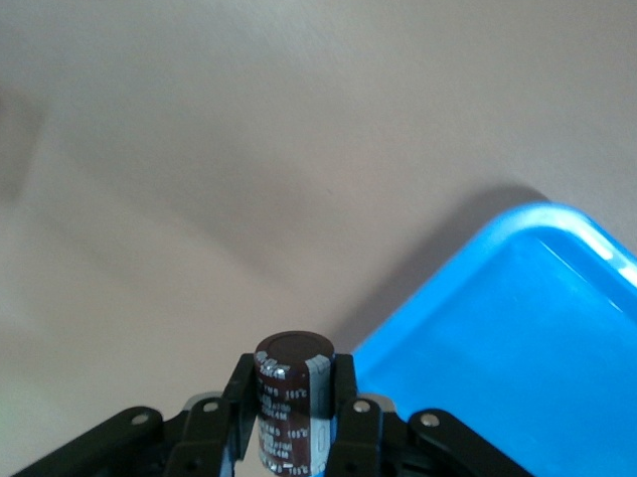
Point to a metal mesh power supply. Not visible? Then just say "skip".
skip

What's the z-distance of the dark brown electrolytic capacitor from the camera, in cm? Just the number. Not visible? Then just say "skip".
13

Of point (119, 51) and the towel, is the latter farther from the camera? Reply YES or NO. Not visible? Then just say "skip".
skip

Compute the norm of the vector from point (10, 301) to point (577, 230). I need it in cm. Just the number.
44

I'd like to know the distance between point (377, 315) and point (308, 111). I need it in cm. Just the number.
14

